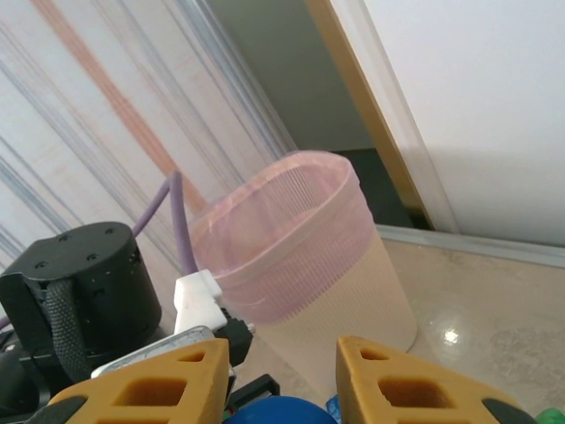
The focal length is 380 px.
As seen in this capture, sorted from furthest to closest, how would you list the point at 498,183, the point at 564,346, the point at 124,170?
1. the point at 124,170
2. the point at 498,183
3. the point at 564,346

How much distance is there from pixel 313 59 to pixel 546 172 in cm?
238.5

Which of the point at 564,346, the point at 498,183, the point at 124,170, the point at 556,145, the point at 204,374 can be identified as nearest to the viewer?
the point at 204,374

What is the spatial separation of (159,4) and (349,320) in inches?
26.66

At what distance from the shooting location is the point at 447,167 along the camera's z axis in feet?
2.373

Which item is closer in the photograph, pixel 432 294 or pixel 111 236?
pixel 111 236

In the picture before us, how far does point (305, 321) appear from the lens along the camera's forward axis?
1.526 ft

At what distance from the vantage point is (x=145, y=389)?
7.1 cm

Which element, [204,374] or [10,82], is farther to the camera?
[10,82]

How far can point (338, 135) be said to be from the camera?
10.618 feet

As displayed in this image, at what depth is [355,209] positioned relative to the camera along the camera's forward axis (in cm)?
48.3

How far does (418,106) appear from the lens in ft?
2.222

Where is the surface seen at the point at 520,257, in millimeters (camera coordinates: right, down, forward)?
(383, 74, 607)

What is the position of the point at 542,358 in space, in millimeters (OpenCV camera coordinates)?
(325, 184, 472)

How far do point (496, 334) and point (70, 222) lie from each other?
71.8cm

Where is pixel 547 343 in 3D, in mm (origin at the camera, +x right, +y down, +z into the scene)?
(339, 168, 483)

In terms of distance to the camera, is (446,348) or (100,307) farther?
(446,348)

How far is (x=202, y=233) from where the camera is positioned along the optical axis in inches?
24.55

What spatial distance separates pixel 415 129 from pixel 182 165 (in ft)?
1.531

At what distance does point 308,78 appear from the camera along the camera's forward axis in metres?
2.945

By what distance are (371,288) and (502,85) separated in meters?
0.346

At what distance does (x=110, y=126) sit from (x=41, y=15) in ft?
0.661

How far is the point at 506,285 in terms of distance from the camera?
0.582 meters
